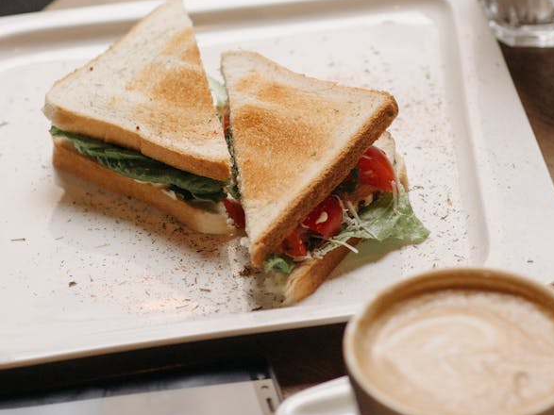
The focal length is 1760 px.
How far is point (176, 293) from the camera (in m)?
0.81
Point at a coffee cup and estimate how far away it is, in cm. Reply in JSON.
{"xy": [466, 387], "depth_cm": 63.0}
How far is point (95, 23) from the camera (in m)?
1.02
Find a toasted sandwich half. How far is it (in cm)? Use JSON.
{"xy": [312, 169], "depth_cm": 84.1}
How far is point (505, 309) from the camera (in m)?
0.66
